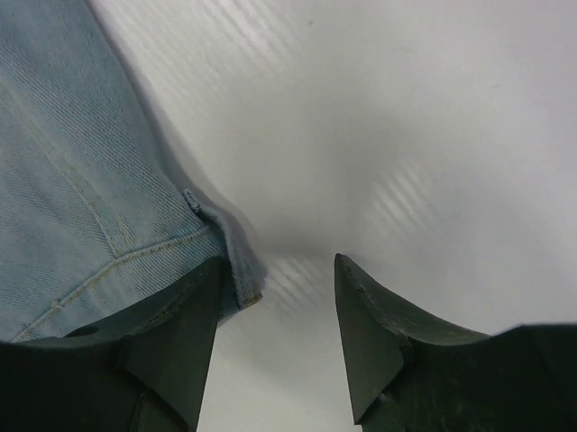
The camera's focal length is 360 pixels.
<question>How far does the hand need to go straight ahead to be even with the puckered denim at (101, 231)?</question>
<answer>1.3 cm.</answer>
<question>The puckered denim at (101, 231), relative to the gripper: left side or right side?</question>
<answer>Left.</answer>
